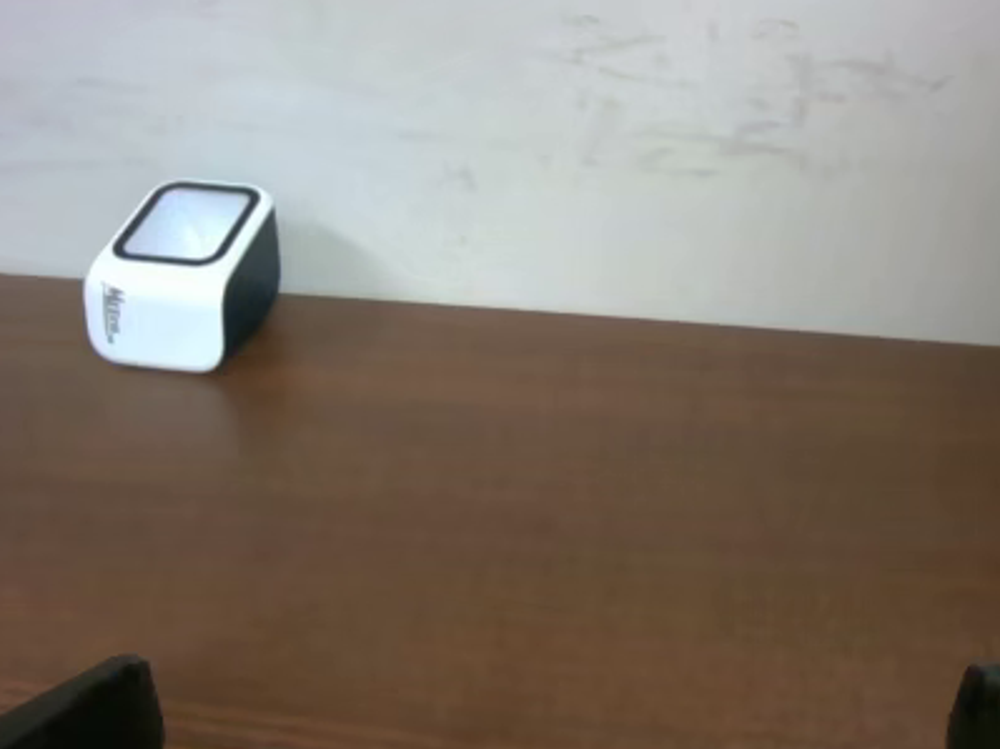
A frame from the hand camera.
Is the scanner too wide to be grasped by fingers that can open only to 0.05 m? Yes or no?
yes

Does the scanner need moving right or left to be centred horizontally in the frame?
right

